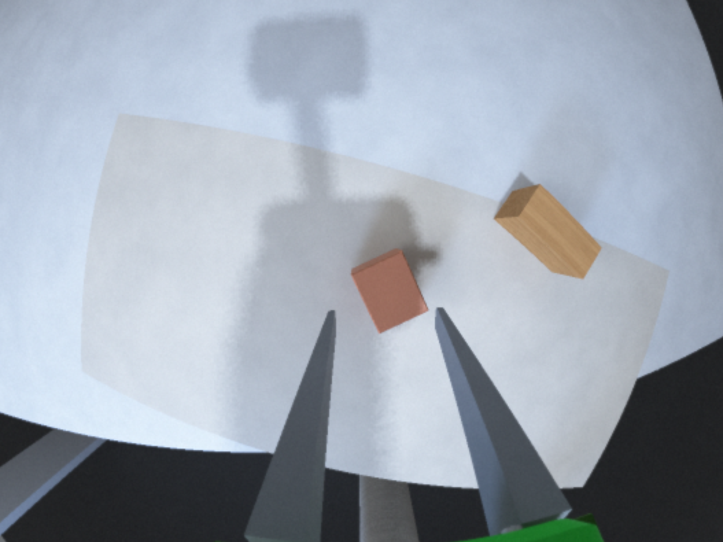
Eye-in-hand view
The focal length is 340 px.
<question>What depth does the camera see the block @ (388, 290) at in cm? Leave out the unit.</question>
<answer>26.0</answer>
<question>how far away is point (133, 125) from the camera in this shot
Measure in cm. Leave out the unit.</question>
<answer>28.4</answer>
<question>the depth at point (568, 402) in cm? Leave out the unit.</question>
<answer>32.1</answer>
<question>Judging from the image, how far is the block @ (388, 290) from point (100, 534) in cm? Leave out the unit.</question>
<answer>258.4</answer>
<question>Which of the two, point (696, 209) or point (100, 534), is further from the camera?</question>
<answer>point (100, 534)</answer>
